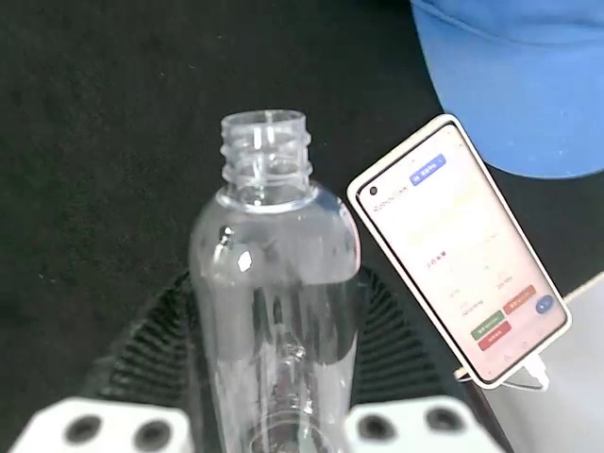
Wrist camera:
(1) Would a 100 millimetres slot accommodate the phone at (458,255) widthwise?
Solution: yes
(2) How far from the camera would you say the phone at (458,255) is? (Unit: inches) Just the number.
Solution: 10.0
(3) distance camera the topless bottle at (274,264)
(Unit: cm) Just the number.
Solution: 11.0
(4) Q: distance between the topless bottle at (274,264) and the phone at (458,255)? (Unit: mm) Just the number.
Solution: 176
